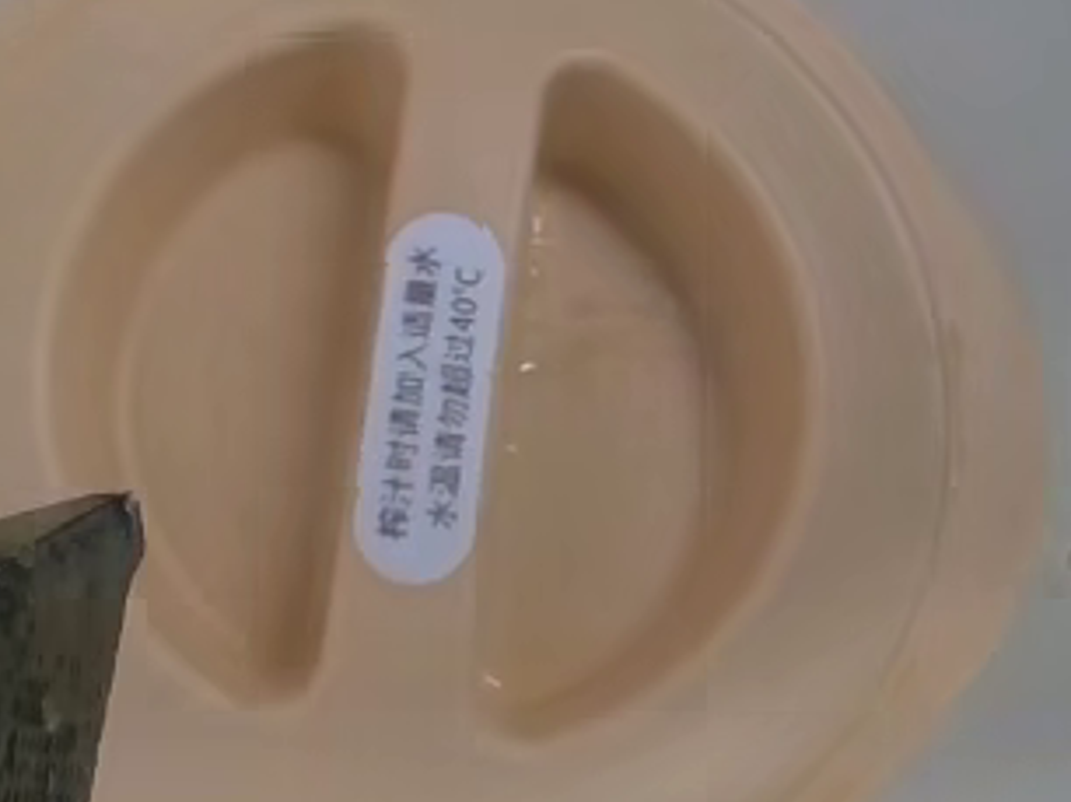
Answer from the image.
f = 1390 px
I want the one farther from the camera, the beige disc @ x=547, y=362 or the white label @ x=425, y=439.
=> beige disc
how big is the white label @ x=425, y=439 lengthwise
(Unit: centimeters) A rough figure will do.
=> 4
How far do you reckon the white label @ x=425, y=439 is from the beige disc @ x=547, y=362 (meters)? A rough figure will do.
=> 0.03
